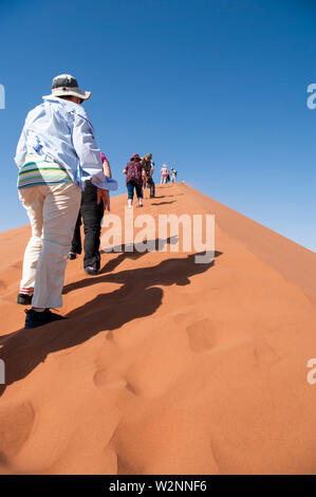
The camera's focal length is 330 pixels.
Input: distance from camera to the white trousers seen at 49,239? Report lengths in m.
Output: 2.130 m.
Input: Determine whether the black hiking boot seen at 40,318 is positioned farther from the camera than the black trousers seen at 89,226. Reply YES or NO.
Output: NO.
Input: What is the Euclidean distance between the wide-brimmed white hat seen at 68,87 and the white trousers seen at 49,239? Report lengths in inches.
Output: 44.0 in.
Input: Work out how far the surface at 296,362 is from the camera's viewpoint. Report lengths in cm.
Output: 163.9 cm.
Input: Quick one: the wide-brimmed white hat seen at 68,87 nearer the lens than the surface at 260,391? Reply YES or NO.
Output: NO.
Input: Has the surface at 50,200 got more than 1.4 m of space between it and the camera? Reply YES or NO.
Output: YES.
